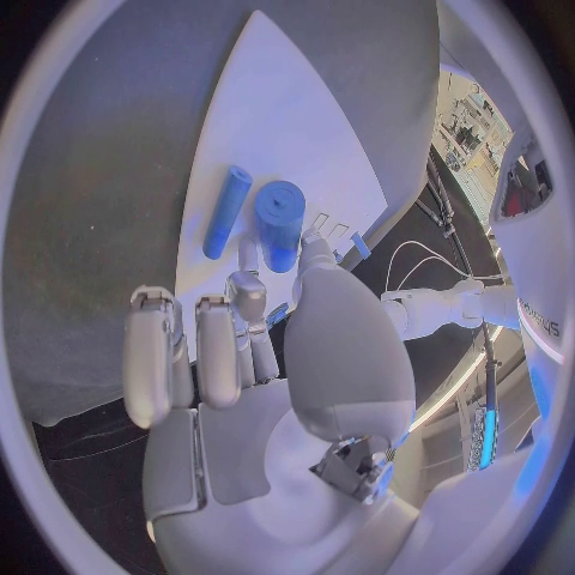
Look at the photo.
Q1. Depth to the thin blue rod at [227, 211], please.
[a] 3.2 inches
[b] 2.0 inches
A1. a

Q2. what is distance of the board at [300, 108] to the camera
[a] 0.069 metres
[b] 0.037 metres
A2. a

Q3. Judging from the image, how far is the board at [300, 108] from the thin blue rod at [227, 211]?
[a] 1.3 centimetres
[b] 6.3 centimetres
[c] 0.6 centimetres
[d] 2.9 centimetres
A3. b

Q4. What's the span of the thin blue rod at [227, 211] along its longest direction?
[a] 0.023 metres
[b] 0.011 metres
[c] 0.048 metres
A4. c

